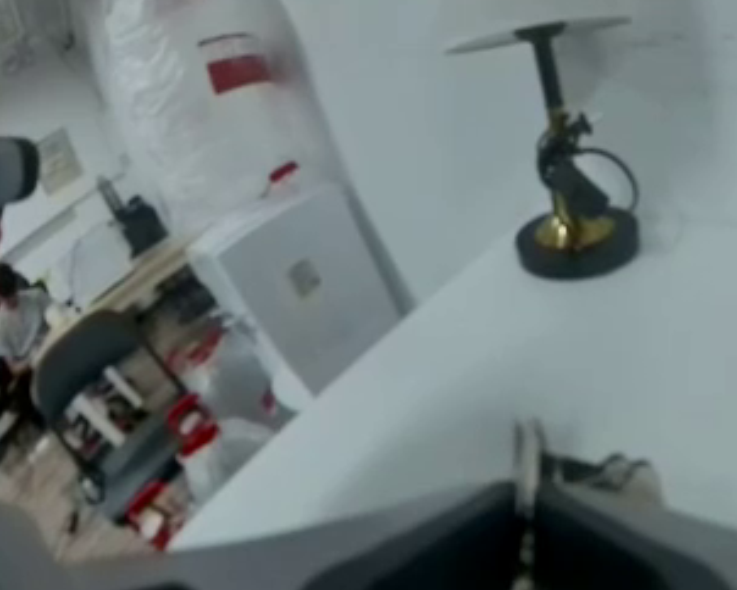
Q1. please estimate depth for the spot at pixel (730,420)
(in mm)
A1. 127 millimetres.

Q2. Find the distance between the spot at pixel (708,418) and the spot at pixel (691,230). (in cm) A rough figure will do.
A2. 24 centimetres.

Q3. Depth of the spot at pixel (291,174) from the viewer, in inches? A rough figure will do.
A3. 31 inches.

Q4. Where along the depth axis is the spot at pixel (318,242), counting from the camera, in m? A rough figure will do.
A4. 0.77 metres.

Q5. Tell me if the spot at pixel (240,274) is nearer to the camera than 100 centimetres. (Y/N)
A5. Y.

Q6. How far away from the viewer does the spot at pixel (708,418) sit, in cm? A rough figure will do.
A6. 14 centimetres.

